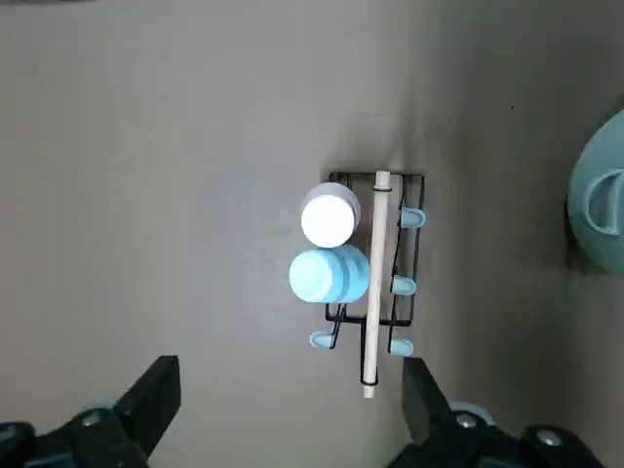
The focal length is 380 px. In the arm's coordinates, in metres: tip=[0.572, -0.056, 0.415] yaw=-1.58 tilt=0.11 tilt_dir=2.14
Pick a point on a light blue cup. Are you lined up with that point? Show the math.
Light blue cup: pixel (324, 275)
Spot straight below the gripper: (331, 243)
Error right in the image ≈ -0.009 m
Error up in the image ≈ -0.036 m
Image right, in the arm's axes = (cos(yaw), sin(yaw)) = (cos(-1.58), sin(-1.58)) = (-0.009, -1.000)
Image up, in the arm's axes = (-sin(yaw), cos(yaw)) = (1.000, -0.009)
Move = error right * image right + error up * image up = -0.009 * (-0.009, -1.000) + (-0.036) * (1.000, -0.009) = (-0.036, 0.009) m
New position = tip + move = (0.572, -0.056) + (-0.036, 0.009) = (0.536, -0.047) m
Length of the move = sqrt((-0.036)^2 + 0.009^2) = 0.037 m
Lined up (within 0.02 m)? 0.037 >= 0.02, so no
